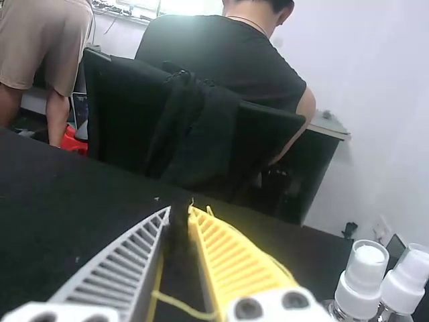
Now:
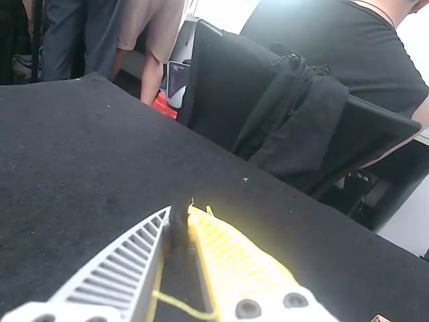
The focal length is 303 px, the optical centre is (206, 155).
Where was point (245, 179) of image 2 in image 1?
[157, 198]
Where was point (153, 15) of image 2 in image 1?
[48, 49]
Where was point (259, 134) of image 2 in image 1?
[166, 151]
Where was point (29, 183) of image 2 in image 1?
out of view
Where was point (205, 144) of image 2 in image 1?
[111, 171]
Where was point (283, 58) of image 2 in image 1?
[174, 75]
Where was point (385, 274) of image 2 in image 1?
[296, 256]
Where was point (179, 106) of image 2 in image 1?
[86, 137]
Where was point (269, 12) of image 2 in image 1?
[156, 34]
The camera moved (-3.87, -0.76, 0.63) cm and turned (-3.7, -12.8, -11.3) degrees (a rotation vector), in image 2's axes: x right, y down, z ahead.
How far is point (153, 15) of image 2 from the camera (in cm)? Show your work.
In image 1: (48, 49)
Lens distortion: small
With the camera's turn undone = (48, 49) rotated by (3.7, 12.8, 11.3) degrees = (147, 14)
Parallax in x = 147 - 153 = -6 px, too small to triangulate
Depth by eye ≈ 143.0 cm
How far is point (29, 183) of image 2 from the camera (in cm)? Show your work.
In image 1: out of view, so can't triangulate
Depth by eye ≈ 31.3 cm
